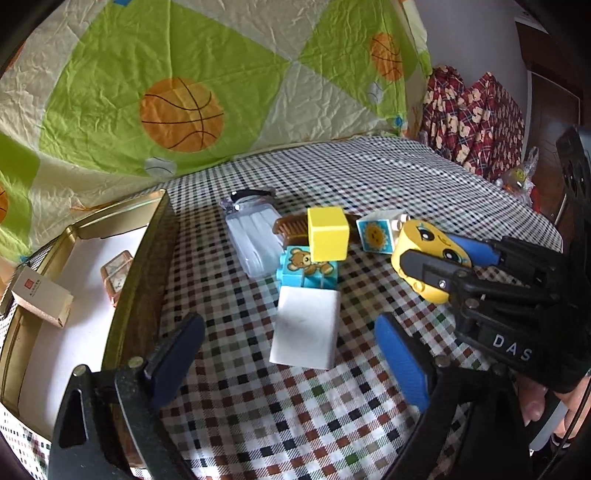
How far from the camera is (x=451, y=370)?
5.6 cm

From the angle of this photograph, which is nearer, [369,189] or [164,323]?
[164,323]

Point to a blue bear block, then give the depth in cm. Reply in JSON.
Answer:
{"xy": [307, 270], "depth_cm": 15.2}

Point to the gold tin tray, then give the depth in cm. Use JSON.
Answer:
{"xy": [137, 266], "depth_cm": 14.3}

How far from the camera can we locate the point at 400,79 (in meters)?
0.450

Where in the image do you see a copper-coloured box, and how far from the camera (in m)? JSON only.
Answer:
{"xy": [118, 270], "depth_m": 0.176}

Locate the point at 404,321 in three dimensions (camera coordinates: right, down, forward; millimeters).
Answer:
(86, 51, 147)

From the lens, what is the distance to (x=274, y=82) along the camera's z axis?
35.8 centimetres

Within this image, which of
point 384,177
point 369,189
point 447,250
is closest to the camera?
point 447,250

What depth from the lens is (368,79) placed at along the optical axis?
433mm

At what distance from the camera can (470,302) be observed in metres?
0.072

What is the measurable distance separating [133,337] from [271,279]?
4.73 inches

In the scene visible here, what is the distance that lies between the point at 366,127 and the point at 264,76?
31.1 cm

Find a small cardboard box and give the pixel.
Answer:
(41,301)

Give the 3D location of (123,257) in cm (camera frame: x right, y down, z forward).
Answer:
(-17.6, 0.5, 19.2)

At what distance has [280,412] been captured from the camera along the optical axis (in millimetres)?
107

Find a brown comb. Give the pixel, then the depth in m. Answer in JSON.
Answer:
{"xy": [290, 227], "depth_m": 0.178}

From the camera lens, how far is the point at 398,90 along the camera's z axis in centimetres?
46.9

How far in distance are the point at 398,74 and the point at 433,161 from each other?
297mm

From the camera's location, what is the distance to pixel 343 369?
0.126m

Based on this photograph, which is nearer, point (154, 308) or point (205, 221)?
point (154, 308)

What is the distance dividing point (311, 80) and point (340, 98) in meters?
0.092

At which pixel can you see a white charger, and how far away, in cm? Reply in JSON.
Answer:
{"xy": [307, 329], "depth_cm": 12.1}
